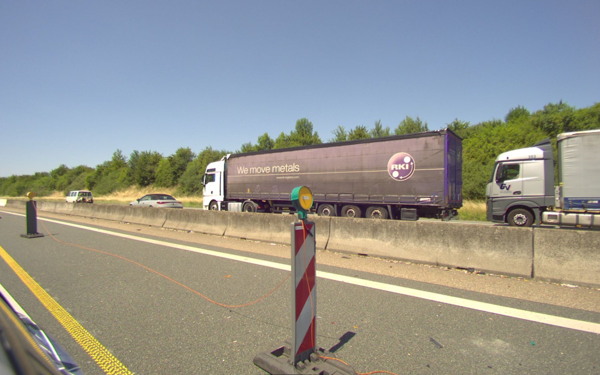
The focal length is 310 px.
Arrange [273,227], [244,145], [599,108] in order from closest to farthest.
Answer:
[273,227], [599,108], [244,145]

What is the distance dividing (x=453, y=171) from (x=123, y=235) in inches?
484

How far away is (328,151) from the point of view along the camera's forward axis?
1555 cm

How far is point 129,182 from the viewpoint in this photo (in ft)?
232

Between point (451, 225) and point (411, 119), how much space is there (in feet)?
95.2

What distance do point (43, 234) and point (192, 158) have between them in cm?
5103

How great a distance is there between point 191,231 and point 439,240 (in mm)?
8344

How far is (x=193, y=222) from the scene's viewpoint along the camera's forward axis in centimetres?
1146

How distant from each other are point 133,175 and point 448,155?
2828 inches

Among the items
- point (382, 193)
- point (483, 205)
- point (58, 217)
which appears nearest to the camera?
point (483, 205)

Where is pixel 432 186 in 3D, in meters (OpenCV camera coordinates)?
(5.43, -0.01, 12.33)

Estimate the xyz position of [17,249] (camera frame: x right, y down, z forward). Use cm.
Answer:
(-741, 162, 830)

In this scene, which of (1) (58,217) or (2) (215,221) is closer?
(2) (215,221)

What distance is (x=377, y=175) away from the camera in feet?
45.4

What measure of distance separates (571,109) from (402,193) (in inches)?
842

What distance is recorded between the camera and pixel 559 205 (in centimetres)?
1309

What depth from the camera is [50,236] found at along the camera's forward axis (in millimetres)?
10644

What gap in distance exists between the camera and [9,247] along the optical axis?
28.5ft

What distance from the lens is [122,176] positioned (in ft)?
237

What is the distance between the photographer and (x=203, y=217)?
36.2ft

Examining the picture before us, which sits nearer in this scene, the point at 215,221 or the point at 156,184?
the point at 215,221

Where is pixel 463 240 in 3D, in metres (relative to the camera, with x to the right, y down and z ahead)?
(3.09, 0.97, 5.74)

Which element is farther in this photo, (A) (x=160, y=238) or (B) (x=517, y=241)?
(A) (x=160, y=238)
